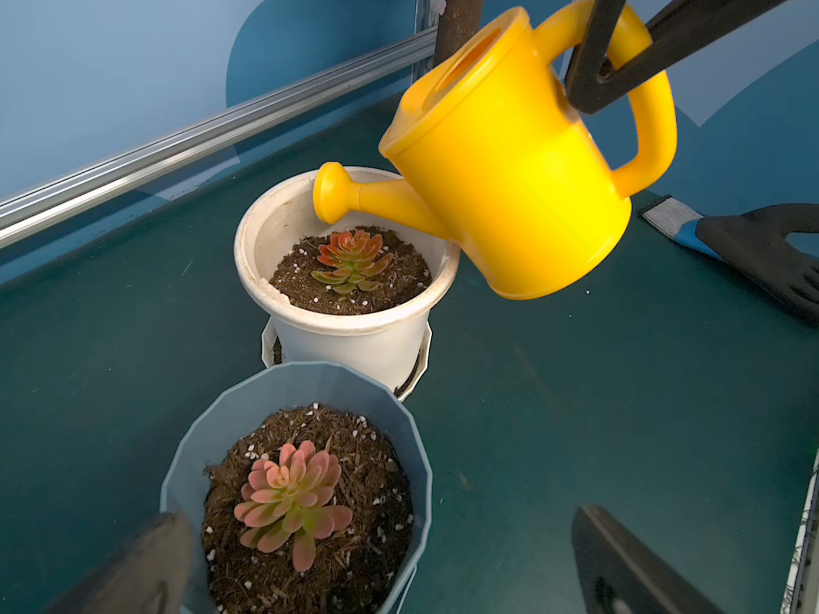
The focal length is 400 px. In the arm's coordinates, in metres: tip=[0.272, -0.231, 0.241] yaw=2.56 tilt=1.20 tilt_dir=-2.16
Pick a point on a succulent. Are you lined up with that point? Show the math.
Succulent: pixel (289, 489)
Where the gripper would land, going straight down: (373, 612)
Error right in the picture ~ -0.049 m
Error up in the picture ~ 0.043 m
Picture right, in the arm's axes = (cos(yaw), sin(yaw)) = (cos(2.56), sin(2.56)) = (-0.836, 0.549)
Picture up, in the arm's axes = (-sin(yaw), cos(yaw)) = (-0.549, -0.836)
Move = error right * picture right + error up * picture up = -0.049 * (-0.836, 0.549) + 0.043 * (-0.549, -0.836) = (0.017, -0.063) m
New position = tip + move = (0.272, -0.231) + (0.017, -0.063) = (0.289, -0.294) m
Length of the move = sqrt(0.017**2 + (-0.063)**2) = 0.065 m
Lined up (within 0.02 m)? 0.065 >= 0.02, so no
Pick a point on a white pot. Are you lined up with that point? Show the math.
White pot: pixel (375, 342)
Where the gripper would land, going straight down: (373, 612)
Error right in the picture ~ -0.002 m
Error up in the picture ~ 0.127 m
Picture right, in the arm's axes = (cos(yaw), sin(yaw)) = (cos(2.56), sin(2.56)) = (-0.836, 0.549)
Picture up, in the arm's axes = (-sin(yaw), cos(yaw)) = (-0.549, -0.836)
Move = error right * picture right + error up * picture up = -0.002 * (-0.836, 0.549) + 0.127 * (-0.549, -0.836) = (-0.068, -0.107) m
New position = tip + move = (0.272, -0.231) + (-0.068, -0.107) = (0.204, -0.338) m
Length of the move = sqrt((-0.068)**2 + (-0.107)**2) = 0.127 m
Lined up (within 0.02 m)? 0.127 >= 0.02, so no
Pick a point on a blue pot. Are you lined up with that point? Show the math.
Blue pot: pixel (292, 384)
Where the gripper would land, going straight down: (373, 612)
Error right in the picture ~ -0.055 m
Error up in the picture ~ 0.099 m
Picture right, in the arm's axes = (cos(yaw), sin(yaw)) = (cos(2.56), sin(2.56)) = (-0.836, 0.549)
Picture up, in the arm's axes = (-sin(yaw), cos(yaw)) = (-0.549, -0.836)
Move = error right * picture right + error up * picture up = -0.055 * (-0.836, 0.549) + 0.099 * (-0.549, -0.836) = (-0.008, -0.113) m
New position = tip + move = (0.272, -0.231) + (-0.008, -0.113) = (0.264, -0.344) m
Length of the move = sqrt((-0.008)**2 + (-0.113)**2) = 0.113 m
Lined up (within 0.02 m)? 0.113 >= 0.02, so no
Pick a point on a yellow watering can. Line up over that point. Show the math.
Yellow watering can: pixel (509, 184)
Where the gripper would land, going straight down: (373, 612)
Error right in the picture ~ 0.062 m
Error up in the picture ~ 0.138 m
Picture right, in the arm's axes = (cos(yaw), sin(yaw)) = (cos(2.56), sin(2.56)) = (-0.836, 0.549)
Picture up, in the arm's axes = (-sin(yaw), cos(yaw)) = (-0.549, -0.836)
Move = error right * picture right + error up * picture up = 0.062 * (-0.836, 0.549) + 0.138 * (-0.549, -0.836) = (-0.128, -0.081) m
New position = tip + move = (0.272, -0.231) + (-0.128, -0.081) = (0.144, -0.312) m
Length of the move = sqrt((-0.128)**2 + (-0.081)**2) = 0.151 m
Lined up before the move (within 0.02 m)? 0.151 >= 0.02, so no
